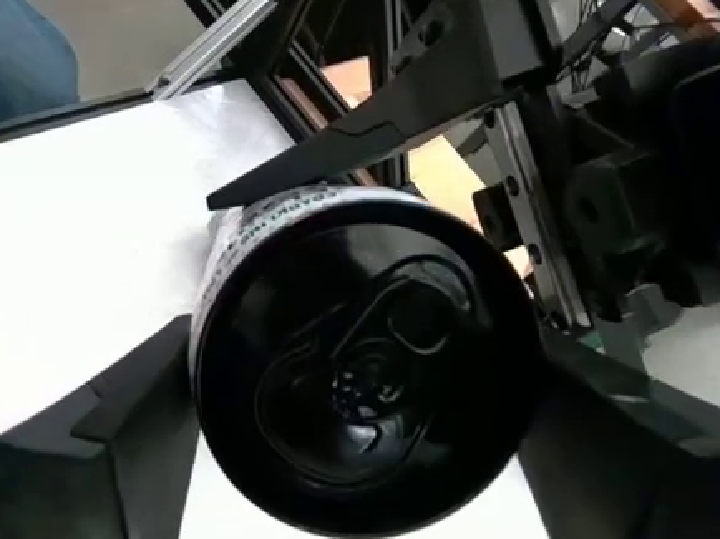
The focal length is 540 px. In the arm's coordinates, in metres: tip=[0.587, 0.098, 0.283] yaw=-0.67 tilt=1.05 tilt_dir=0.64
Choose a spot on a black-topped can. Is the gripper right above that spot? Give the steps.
Black-topped can: at (367, 360)
Spot straight below the gripper: (346, 350)
Error right in the picture ~ -0.006 m (measured parallel to the ground, though from here the point appears right of the landing spot)
Error up in the picture ~ -0.011 m
Picture right, in the arm's axes = (cos(yaw), sin(yaw)) = (cos(-0.67), sin(-0.67)) = (0.784, -0.621)
Picture up, in the arm's axes = (-sin(yaw), cos(yaw)) = (0.621, 0.784)
Move = error right * picture right + error up * picture up = -0.006 * (0.784, -0.621) + (-0.011) * (0.621, 0.784) = (-0.012, -0.005) m
Target = tip + move = (0.587, 0.098) + (-0.012, -0.005) = (0.575, 0.093) m
Distance to move = sqrt((-0.012)**2 + (-0.005)**2) = 0.013 m
Lined up (within 0.02 m)? 0.013 < 0.02, so yes
